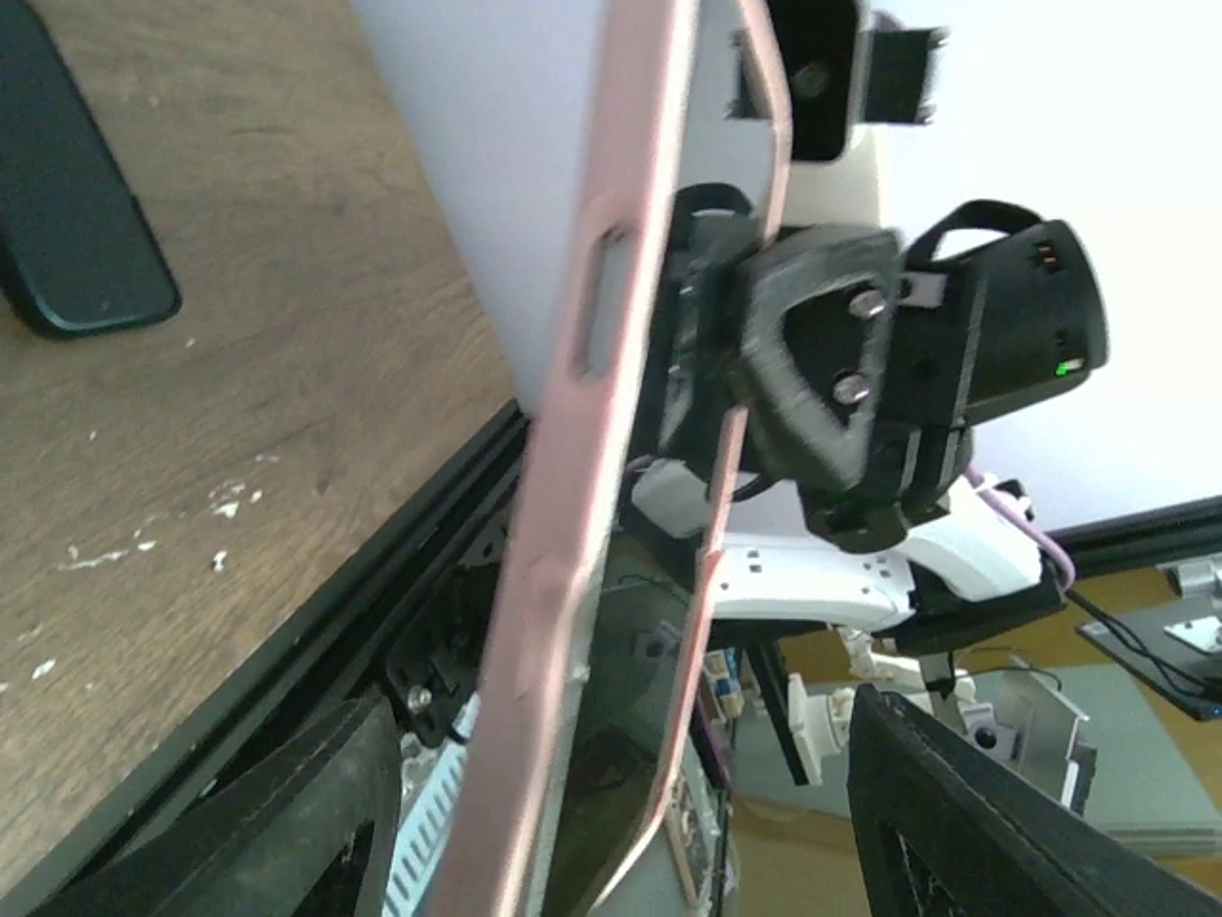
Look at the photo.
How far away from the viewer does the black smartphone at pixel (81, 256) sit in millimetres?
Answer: Looks like 318 mm.
